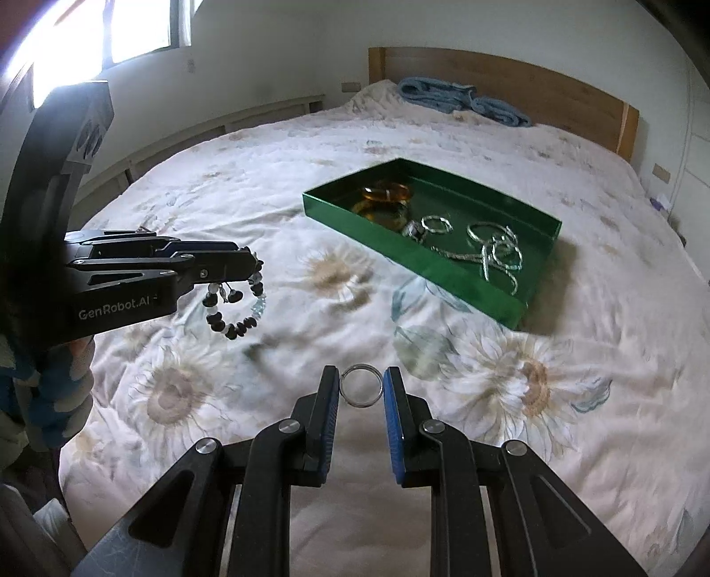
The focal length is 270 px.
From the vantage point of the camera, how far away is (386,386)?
0.110 meters

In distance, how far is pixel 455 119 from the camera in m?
1.111

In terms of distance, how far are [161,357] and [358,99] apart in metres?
1.627

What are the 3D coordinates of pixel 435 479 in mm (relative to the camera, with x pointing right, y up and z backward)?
(20, -49, -63)

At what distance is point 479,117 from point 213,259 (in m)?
1.504

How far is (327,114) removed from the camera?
112.4cm

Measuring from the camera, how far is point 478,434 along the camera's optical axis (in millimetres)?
155

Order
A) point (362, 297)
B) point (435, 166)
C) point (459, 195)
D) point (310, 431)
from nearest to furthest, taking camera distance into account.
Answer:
point (310, 431) < point (362, 297) < point (459, 195) < point (435, 166)

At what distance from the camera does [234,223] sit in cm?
35.3

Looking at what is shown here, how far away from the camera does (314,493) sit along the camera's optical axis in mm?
132

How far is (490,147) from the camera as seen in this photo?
722 millimetres

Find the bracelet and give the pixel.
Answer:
(235,311)

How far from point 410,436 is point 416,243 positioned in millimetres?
205

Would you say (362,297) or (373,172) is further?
(373,172)

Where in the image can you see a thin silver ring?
(360, 385)

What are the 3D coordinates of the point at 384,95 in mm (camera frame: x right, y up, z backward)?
(132, 1194, -1244)

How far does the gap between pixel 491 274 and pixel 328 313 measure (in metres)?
0.175

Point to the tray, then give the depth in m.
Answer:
[444,271], 0.244 m

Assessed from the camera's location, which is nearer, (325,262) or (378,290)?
(378,290)

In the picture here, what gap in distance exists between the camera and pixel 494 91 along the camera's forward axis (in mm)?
1151
